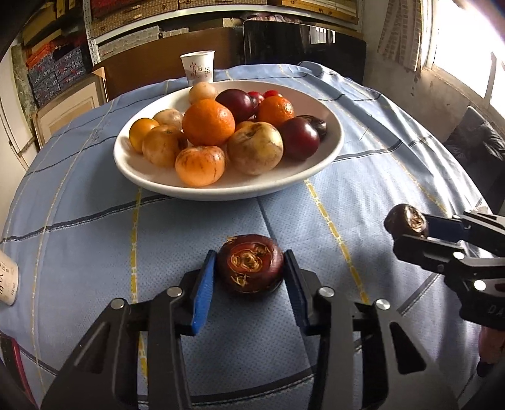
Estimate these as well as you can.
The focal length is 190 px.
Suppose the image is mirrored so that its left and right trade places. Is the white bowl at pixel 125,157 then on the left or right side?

right

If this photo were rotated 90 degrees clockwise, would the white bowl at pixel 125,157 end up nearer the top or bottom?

top

